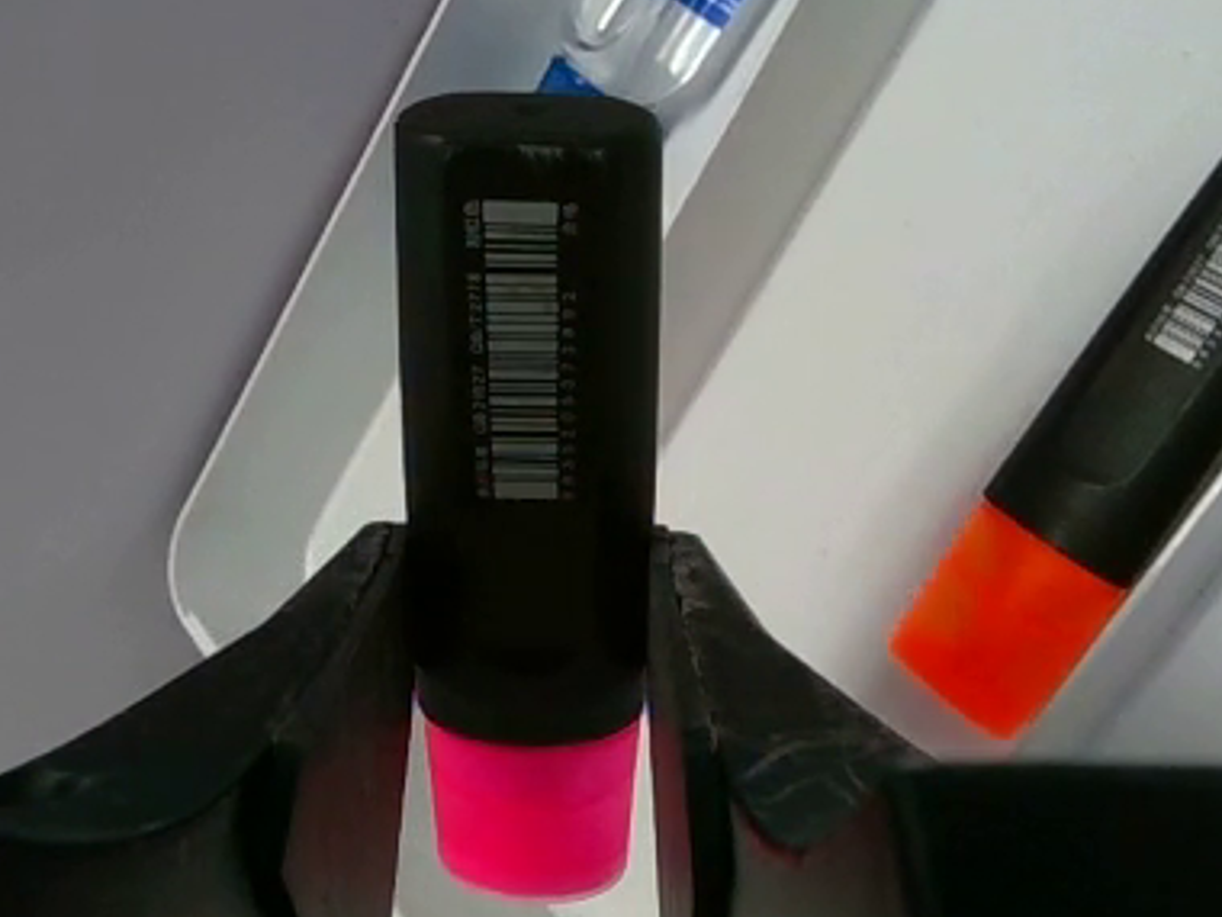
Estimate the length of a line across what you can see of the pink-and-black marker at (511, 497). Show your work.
True size ≈ 2.4 cm
Endpoints: (410, 497), (651, 497)
Apparent size = 651 - 410 = 241 px
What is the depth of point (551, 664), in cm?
13.5
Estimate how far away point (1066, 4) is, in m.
0.222
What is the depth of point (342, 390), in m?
0.314
